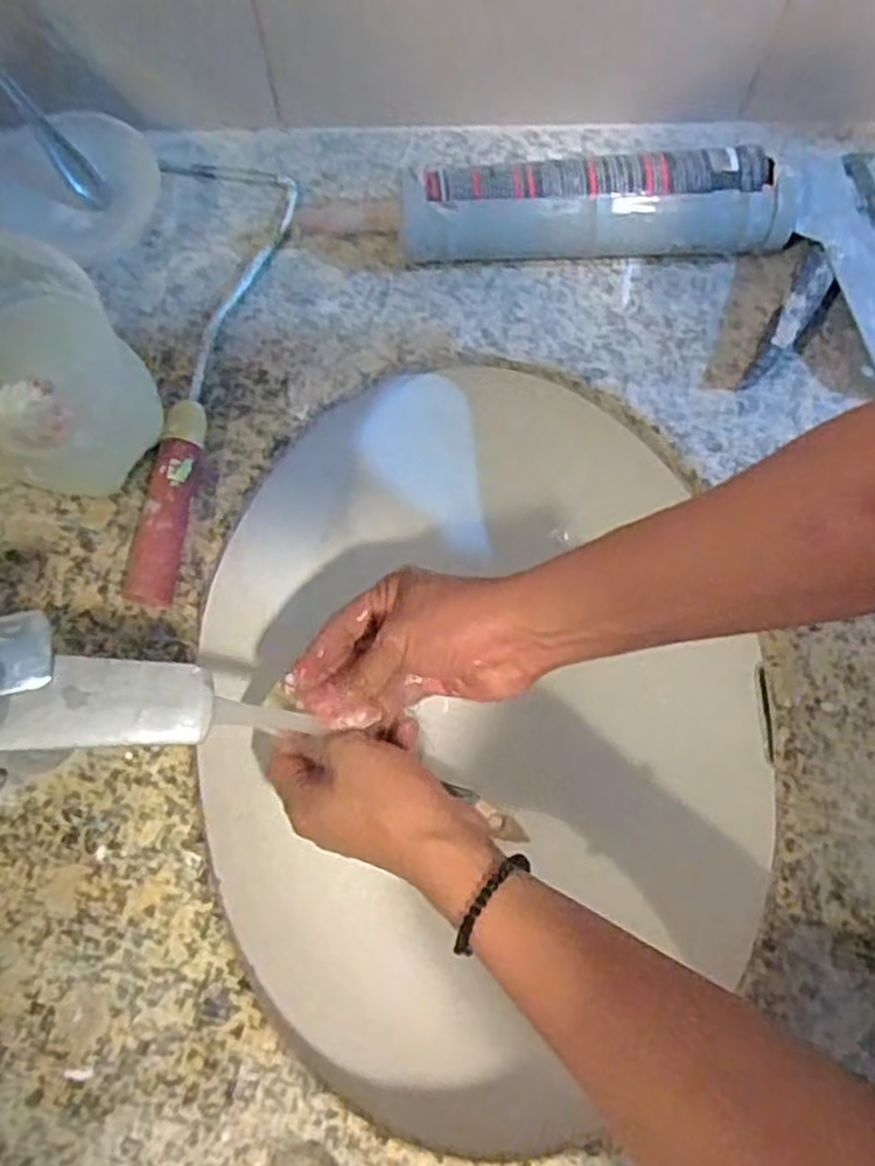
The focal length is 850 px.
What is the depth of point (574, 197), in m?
0.491
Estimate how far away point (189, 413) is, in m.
0.491
